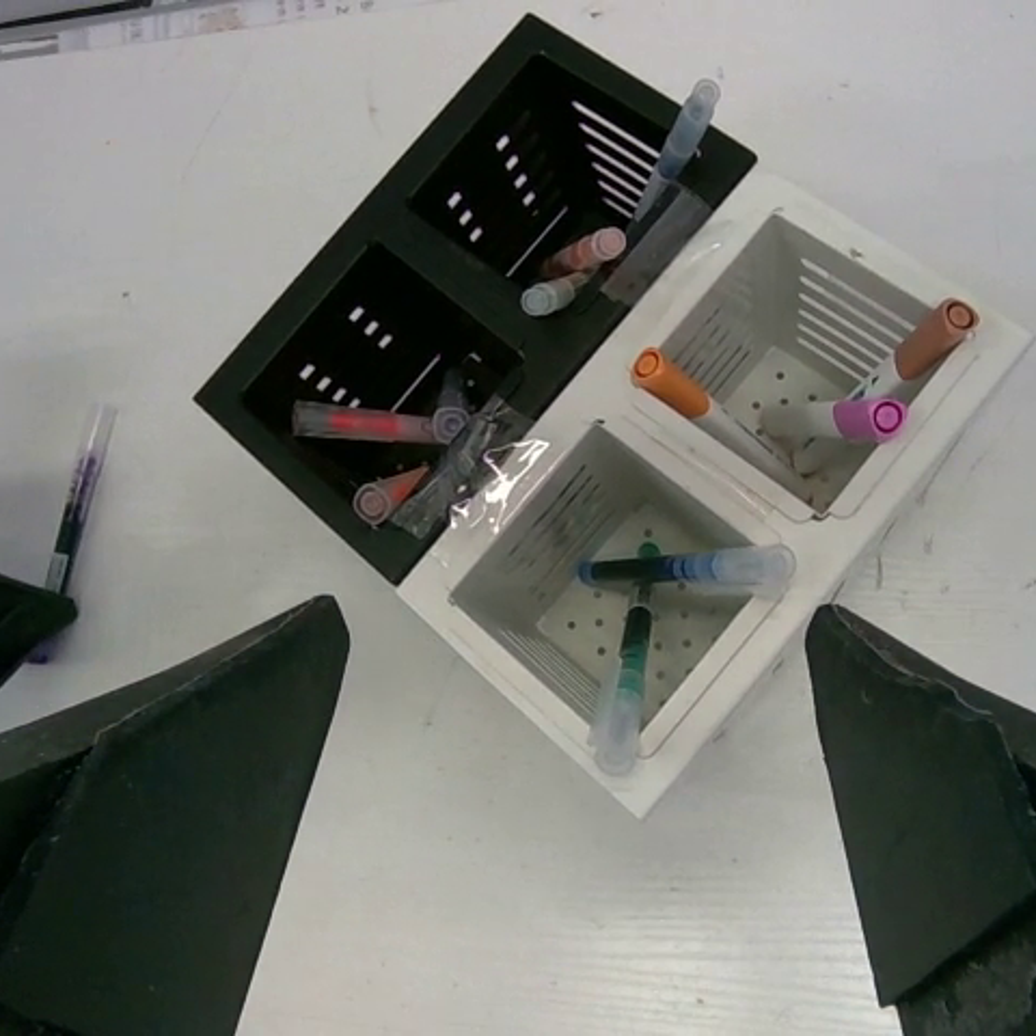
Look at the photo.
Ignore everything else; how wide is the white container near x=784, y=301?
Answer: 10.6 cm
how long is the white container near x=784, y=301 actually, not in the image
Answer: 18.5 cm
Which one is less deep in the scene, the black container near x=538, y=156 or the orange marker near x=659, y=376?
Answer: The orange marker
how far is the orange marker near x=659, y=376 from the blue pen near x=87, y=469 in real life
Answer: 35.3 cm
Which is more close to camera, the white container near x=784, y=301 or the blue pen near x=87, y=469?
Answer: The white container
